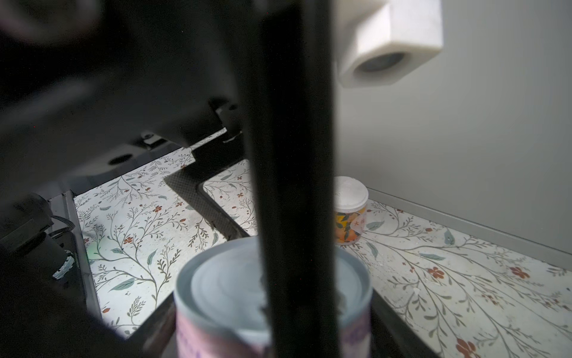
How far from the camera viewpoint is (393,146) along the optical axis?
11.70 inches

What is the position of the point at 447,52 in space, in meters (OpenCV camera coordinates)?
(0.185, -0.122, 0.215)

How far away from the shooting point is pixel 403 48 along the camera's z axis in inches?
2.85

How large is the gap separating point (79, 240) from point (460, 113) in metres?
0.639

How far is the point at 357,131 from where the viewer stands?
32.3 cm

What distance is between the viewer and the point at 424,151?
274mm

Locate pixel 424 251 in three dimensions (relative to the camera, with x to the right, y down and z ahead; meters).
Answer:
(0.205, 0.099, 0.275)

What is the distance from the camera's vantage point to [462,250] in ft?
0.883

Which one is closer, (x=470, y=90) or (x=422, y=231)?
(x=470, y=90)

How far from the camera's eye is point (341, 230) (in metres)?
0.285

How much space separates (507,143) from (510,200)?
0.069m

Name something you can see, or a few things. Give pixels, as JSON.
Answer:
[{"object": "pink-labelled can", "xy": [222, 288]}]

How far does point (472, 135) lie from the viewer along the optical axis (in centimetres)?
23.3

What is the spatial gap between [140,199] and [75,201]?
183mm

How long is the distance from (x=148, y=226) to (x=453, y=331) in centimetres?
47.1

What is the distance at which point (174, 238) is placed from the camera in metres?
0.357

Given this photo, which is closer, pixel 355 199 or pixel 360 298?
pixel 360 298

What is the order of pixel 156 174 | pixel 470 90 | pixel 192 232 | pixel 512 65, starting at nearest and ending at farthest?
pixel 512 65 < pixel 470 90 < pixel 192 232 < pixel 156 174
